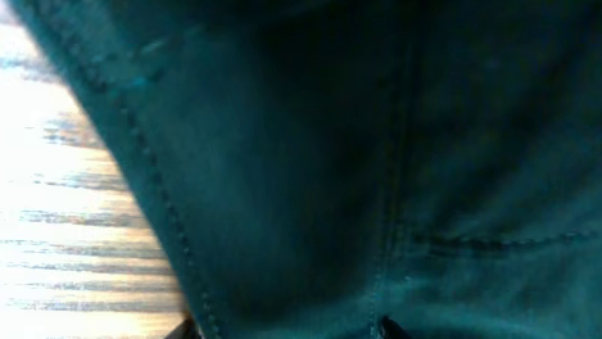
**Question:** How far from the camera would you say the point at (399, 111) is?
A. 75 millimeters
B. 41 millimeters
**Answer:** A. 75 millimeters

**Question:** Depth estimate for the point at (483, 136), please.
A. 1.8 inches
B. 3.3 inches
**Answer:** B. 3.3 inches

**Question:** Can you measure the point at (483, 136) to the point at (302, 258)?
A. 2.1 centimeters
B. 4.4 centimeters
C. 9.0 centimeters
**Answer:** B. 4.4 centimeters

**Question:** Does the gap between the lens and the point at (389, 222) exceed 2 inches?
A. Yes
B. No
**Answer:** A. Yes

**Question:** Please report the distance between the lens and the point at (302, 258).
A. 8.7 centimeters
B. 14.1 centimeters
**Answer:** A. 8.7 centimeters

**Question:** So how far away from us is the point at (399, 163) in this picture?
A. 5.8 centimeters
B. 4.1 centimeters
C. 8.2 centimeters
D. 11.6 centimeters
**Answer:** C. 8.2 centimeters

